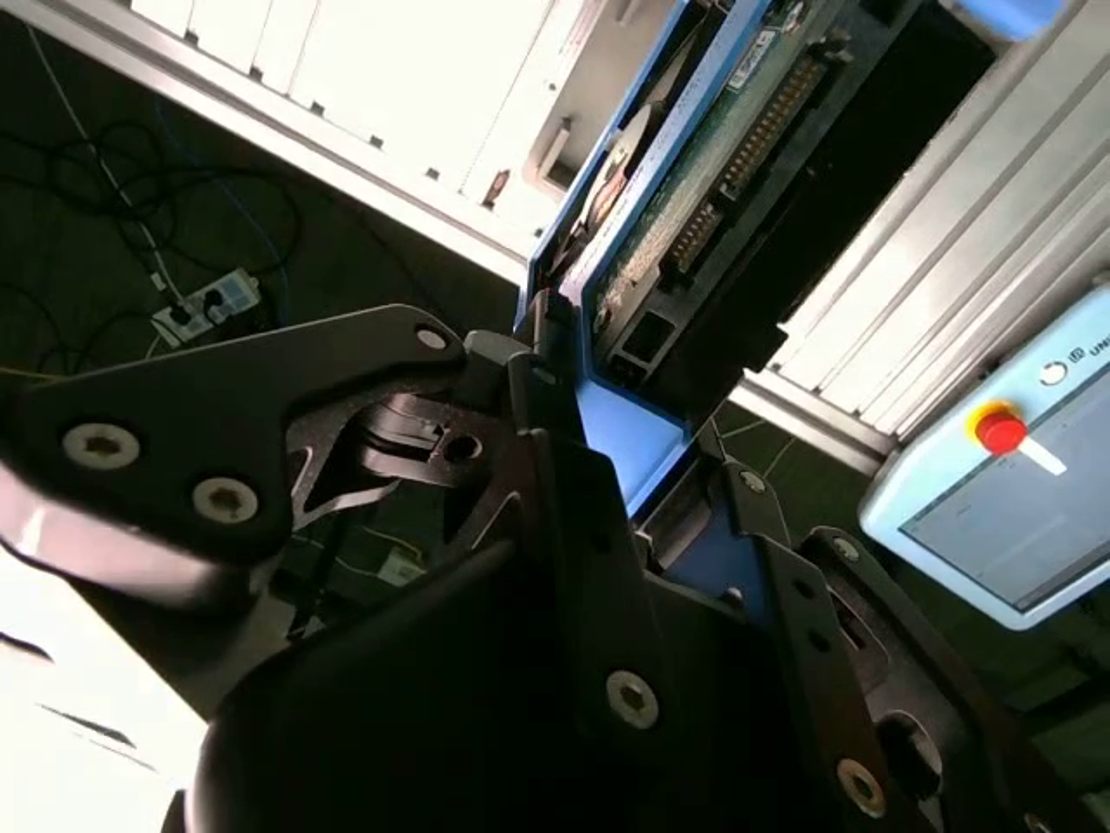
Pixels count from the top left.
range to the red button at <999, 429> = 46.9 cm
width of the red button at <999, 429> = 3.1 cm
